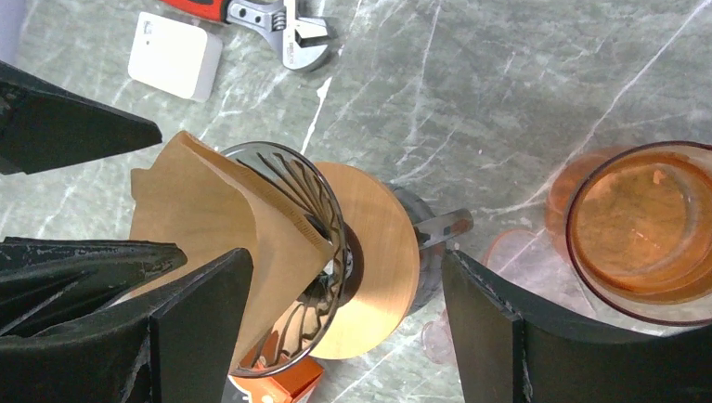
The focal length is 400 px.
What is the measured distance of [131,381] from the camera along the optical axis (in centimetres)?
7.2

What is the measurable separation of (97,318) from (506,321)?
0.086m

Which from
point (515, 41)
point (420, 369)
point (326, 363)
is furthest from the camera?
point (326, 363)

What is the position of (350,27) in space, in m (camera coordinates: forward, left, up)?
(0.350, 0.005, 0.150)

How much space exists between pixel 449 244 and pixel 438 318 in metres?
0.061

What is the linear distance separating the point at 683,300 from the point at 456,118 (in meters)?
0.191

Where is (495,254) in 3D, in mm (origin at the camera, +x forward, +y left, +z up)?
(302, -105, -40)

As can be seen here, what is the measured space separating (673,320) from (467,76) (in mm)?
214

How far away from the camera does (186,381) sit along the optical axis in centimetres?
9.5

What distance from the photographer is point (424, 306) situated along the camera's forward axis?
1.078 ft

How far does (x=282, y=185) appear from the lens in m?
0.188

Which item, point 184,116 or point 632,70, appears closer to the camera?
point 632,70

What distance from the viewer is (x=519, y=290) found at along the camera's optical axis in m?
0.100

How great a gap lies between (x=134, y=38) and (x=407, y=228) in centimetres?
43.0

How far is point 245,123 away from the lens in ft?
1.321

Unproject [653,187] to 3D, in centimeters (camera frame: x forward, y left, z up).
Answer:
(25.9, -19.5, 0.9)

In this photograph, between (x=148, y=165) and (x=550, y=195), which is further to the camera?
(x=148, y=165)

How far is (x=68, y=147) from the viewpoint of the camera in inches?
7.94

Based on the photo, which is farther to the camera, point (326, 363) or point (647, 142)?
point (326, 363)

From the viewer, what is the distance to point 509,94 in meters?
0.296

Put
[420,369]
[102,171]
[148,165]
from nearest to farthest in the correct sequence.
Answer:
[420,369], [148,165], [102,171]

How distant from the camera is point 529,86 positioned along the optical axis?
0.951 ft

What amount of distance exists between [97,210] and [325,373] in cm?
36.2
